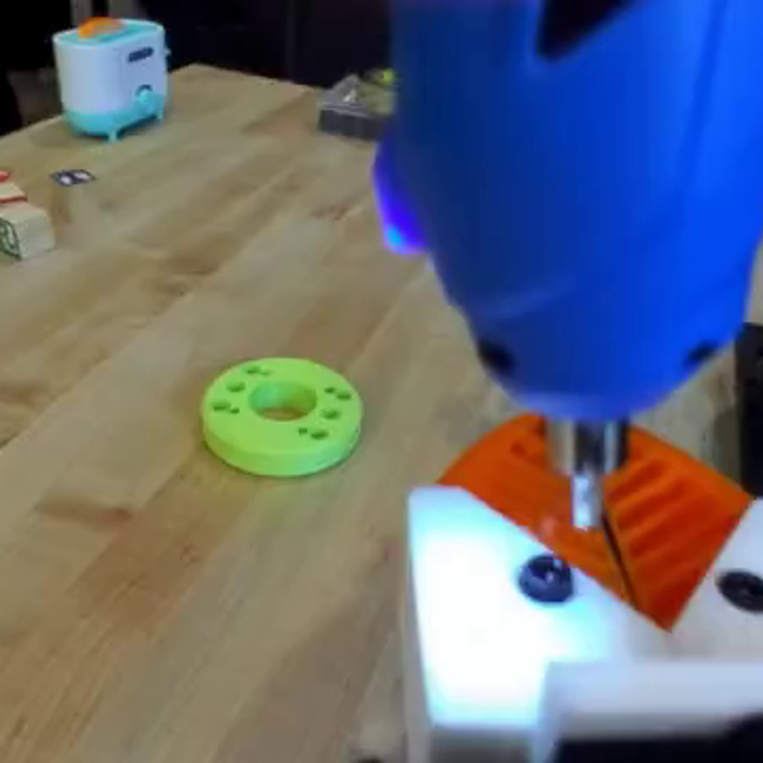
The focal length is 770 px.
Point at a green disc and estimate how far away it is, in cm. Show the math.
Pixel: (282, 410)
Endpoints: (202, 417), (361, 417)
Apparent size = 361 - 202 = 159 px
True size ≈ 8.6 cm
Distance = focal length · true size / apparent size = 770 · 8.6 / 159 = 41.6 cm
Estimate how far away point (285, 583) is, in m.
0.351
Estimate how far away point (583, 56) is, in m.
0.076
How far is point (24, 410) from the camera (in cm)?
43.1
